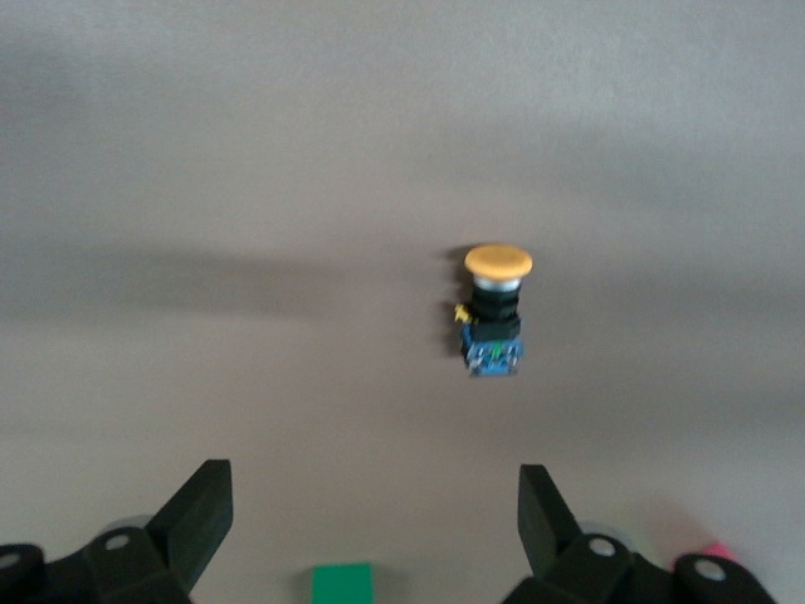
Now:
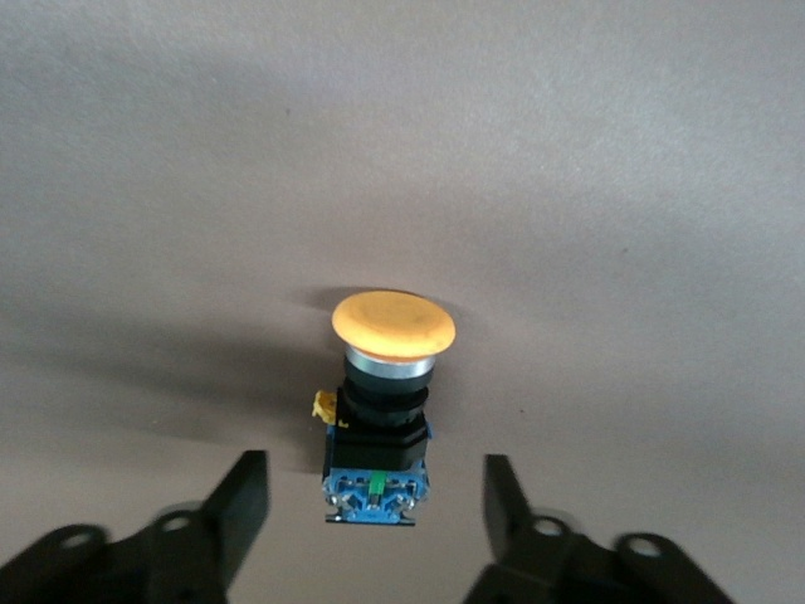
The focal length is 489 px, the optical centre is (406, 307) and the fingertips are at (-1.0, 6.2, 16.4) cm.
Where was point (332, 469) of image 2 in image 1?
[471, 345]
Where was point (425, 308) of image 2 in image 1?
[515, 252]
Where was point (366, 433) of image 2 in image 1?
[488, 323]
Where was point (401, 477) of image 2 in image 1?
[508, 346]
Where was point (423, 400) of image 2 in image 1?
[516, 302]
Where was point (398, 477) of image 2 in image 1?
[506, 346]
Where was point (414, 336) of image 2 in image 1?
[510, 266]
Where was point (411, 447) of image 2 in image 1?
[513, 328]
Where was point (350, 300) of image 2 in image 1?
[472, 251]
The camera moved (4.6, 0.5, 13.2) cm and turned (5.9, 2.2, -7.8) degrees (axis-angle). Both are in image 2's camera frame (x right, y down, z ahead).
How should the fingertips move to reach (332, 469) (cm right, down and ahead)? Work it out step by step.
Same point in image 1: (471, 345)
Lens distortion: small
Without the rotation = (471, 345) rotated by (-5.9, -2.2, 7.8) degrees = (444, 403)
Parallax in x = 444 - 332 = 112 px
Pixels from centre = 444 - 406 = 38 px
Depth = (focal length * move right - pixels from centre * move ahead) / parallax = (489 * 4.6 - 38 * 13.2) / 112 = (2249.4 - 501.6) / 112 = 1747.8 / 112 = 15.6 cm
Right of the camera = (x - centre x) * depth / focal length = (332 - 406) * 15.6 / 489 = -2.4 cm
Down from the camera = (y - centre y) * depth / focal length = (469 - 307) * 15.6 / 489 = 5.2 cm
Offset = (right, down, depth) - fingertips = (-2.4, 5.2, 15.6) - (-1.0, 6.2, 16.4) = (-1.4, -1.0, -0.8) cm
Is that point where the fingertips would close? maybe
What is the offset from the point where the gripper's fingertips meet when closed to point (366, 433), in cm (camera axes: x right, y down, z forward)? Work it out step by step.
Same point in image 1: (488, 323)
Lens distortion: small
Without the rotation = (488, 323) rotated by (-5.9, -2.2, 7.8) degrees = (463, 383)
Parallax in x = 463 - 366 = 97 px
Pixels from centre = 463 - 406 = 57 px
Depth = (focal length * move right - pixels from centre * move ahead) / parallax = (489 * 4.6 - 57 * 13.2) / 97 = (2249.4 - 752.4) / 97 = 1497 / 97 = 15.4 cm
Right of the camera = (x - centre x) * depth / focal length = (366 - 406) * 15.4 / 489 = -1.3 cm
Down from the camera = (y - centre y) * depth / focal length = (433 - 307) * 15.4 / 489 = 4.0 cm
Offset = (right, down, depth) - fingertips = (-1.3, 4.0, 15.4) - (-1.0, 6.2, 16.4) = (-0.3, -2.2, -1.0) cm
Is that point where the fingertips would close? no
